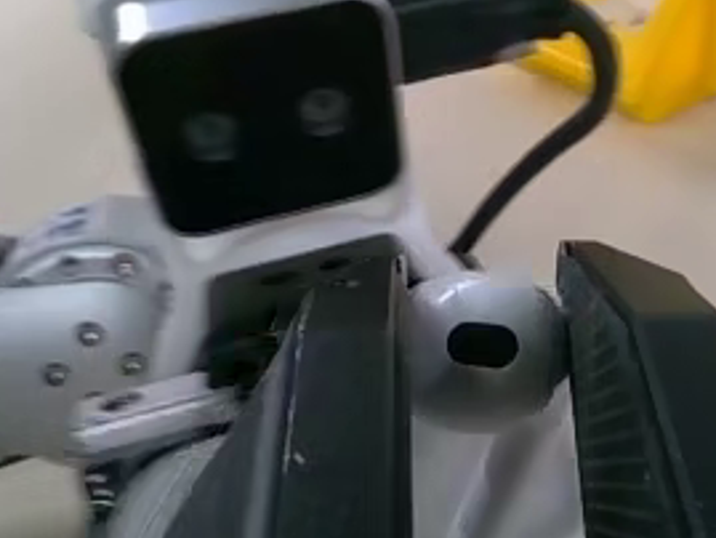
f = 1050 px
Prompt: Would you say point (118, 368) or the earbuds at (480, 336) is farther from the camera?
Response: Farther: point (118, 368)

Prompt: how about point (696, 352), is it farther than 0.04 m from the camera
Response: Yep.

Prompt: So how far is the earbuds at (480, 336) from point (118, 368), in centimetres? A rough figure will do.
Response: Estimated: 15 cm.

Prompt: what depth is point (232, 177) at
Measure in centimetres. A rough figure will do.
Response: I'd say 16 cm.

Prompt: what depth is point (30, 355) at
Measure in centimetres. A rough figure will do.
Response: Somewhere near 23 cm.

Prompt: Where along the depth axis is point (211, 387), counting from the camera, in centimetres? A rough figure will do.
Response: Roughly 17 cm from the viewpoint.

